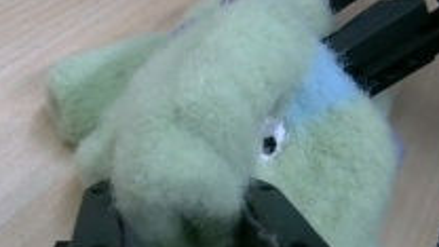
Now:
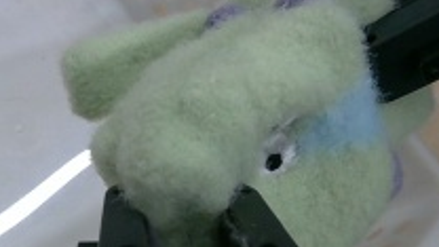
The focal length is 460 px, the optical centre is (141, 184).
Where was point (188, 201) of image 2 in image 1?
moved
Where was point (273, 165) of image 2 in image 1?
moved
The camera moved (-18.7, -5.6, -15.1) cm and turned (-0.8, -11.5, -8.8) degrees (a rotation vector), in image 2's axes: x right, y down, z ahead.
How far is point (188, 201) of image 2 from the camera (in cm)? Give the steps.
In image 1: it moved, so can't triangulate
Depth: about 8.3 cm
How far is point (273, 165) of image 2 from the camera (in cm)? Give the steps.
In image 1: it moved, so can't triangulate
Depth: about 9.4 cm
